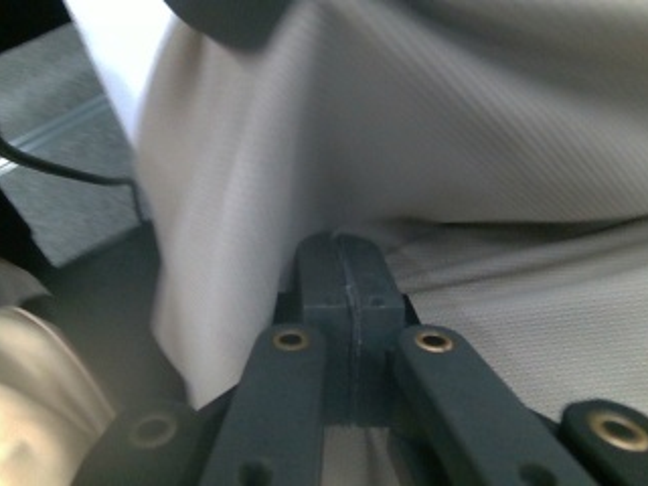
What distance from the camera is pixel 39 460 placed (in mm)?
170

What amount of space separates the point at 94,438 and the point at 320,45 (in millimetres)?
196

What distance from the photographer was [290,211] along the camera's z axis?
0.093 meters

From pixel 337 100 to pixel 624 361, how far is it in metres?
0.082

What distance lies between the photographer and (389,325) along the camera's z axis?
7.9cm

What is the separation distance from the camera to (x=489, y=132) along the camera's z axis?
88 mm

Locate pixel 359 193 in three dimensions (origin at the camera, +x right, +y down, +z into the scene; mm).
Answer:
(8, -11, 102)

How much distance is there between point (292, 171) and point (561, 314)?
0.067 metres

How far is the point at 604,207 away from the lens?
0.328 ft

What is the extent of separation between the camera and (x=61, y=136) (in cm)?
111.3

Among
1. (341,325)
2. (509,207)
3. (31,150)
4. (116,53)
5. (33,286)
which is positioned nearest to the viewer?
(341,325)

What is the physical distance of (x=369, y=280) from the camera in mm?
87

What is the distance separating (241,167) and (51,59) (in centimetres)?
150.4

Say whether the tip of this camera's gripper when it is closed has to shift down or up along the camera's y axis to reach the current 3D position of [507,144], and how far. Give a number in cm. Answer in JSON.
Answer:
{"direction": "up", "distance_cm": 2.9}

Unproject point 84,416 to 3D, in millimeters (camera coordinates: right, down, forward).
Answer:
(-111, 80, 194)

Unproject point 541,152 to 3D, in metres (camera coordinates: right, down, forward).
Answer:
(0.050, -0.021, 0.106)

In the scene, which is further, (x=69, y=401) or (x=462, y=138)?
(x=69, y=401)

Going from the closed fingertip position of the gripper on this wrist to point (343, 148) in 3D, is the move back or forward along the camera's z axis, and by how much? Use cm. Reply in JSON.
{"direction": "back", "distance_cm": 2.0}

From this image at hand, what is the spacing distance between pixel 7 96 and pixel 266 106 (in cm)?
147.9

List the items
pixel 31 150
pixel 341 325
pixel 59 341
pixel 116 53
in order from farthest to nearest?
pixel 31 150 → pixel 59 341 → pixel 116 53 → pixel 341 325

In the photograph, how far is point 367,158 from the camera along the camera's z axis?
95 millimetres

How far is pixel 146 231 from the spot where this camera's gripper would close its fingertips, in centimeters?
27.9

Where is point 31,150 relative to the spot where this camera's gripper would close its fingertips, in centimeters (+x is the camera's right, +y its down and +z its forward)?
(-76.8, -25.0, 98.2)

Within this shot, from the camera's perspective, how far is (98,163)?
3.519ft

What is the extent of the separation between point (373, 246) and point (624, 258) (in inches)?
2.27

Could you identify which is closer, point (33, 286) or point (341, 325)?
point (341, 325)

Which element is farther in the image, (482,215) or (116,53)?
(116,53)
